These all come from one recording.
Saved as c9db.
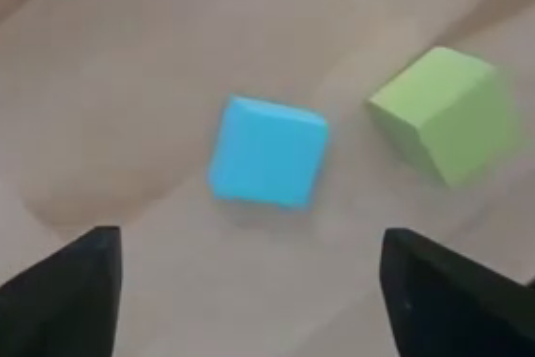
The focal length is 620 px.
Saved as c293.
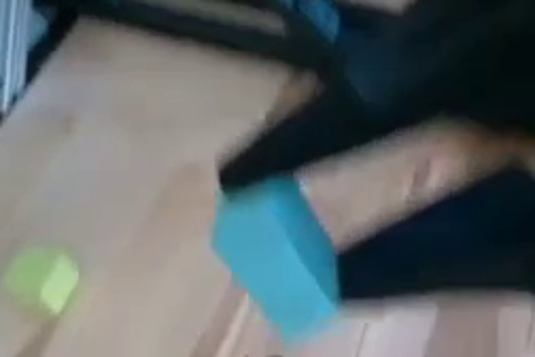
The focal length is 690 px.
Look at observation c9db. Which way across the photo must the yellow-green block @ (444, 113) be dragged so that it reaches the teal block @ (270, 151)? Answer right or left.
left
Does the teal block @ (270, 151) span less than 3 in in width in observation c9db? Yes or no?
yes
